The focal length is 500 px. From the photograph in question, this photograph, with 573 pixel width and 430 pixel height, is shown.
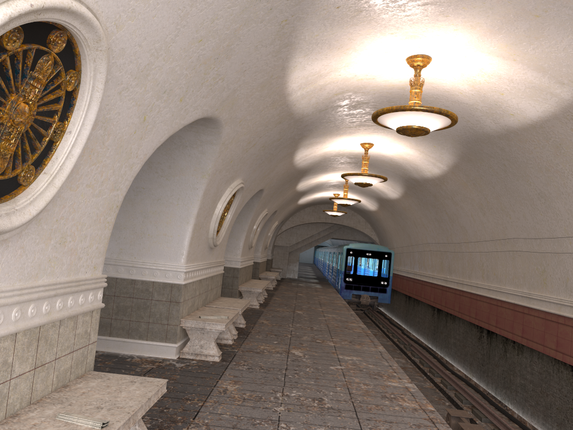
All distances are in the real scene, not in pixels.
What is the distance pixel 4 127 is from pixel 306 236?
78.5ft

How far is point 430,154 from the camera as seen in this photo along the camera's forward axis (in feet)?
33.1

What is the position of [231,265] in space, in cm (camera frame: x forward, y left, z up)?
(1255, 138, -128)

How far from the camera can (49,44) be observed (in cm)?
228

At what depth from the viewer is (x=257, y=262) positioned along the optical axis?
18540 millimetres

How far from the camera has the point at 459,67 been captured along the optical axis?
6054mm

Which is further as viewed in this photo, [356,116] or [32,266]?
[356,116]

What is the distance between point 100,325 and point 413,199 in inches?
397

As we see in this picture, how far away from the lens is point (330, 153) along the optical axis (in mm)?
11662

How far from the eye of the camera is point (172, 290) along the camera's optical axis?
656 cm

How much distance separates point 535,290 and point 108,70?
8.08 metres

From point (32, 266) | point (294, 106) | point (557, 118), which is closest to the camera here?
point (32, 266)

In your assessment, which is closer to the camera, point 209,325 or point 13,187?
point 13,187

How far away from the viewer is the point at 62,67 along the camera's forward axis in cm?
244

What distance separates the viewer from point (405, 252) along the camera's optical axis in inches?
738

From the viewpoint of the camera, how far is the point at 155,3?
9.31ft

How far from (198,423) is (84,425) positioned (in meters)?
1.76

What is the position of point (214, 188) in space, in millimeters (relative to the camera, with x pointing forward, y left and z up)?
(6957, 1008, 365)

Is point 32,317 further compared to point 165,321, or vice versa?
point 165,321

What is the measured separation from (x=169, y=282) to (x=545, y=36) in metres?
5.13

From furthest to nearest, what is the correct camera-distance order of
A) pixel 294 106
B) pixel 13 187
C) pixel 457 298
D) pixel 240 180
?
pixel 457 298 > pixel 240 180 > pixel 294 106 > pixel 13 187

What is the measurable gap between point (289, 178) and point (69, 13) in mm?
10685

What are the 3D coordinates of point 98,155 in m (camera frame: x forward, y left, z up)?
(3.26, 1.24, 0.39)
